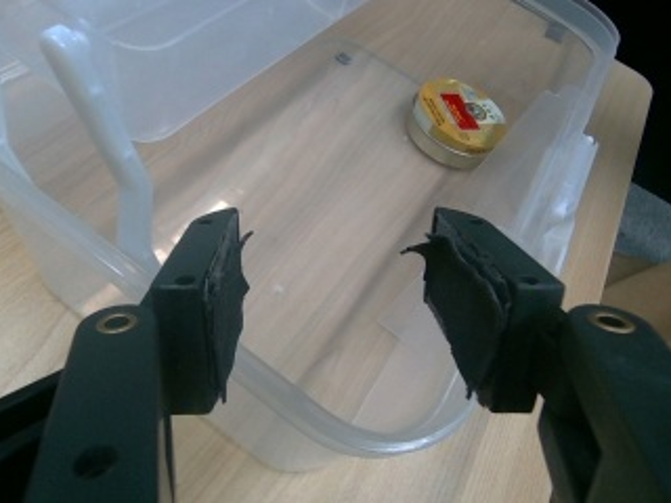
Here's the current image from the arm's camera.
### If a curtain were drawn across the photo starting from the right edge, would the small round tin located at (453, 120) be hidden before the centre is?
Yes

### To centre the small round tin located at (453, 120) in a zoomed-in view, which direction should the image itself be dragged, right or left?
Left

